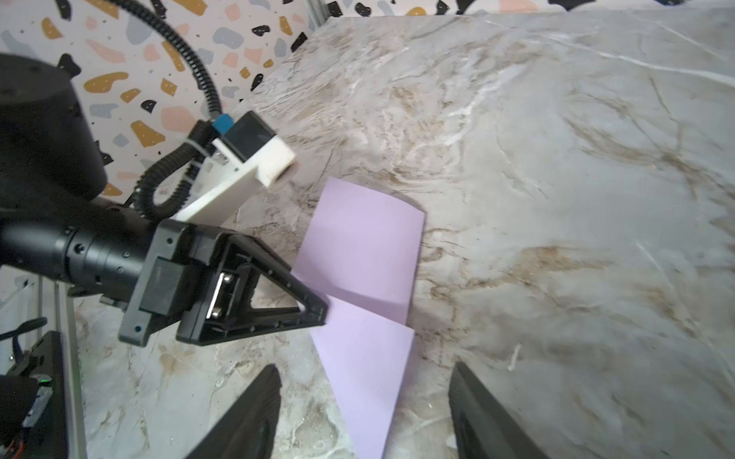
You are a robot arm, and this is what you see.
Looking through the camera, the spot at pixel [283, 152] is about 18.0 cm away.
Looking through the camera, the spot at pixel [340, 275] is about 21.9 cm away.
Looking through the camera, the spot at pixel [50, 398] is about 29.8 cm away.
